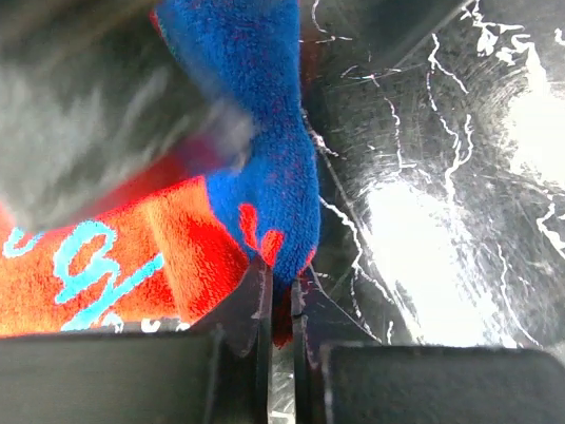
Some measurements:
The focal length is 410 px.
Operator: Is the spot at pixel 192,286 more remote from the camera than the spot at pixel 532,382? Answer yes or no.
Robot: Yes.
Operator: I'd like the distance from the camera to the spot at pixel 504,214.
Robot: Roughly 16.0 centimeters.
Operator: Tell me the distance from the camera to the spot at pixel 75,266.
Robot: 16.3 centimeters.
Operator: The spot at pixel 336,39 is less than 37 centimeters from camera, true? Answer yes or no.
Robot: Yes.
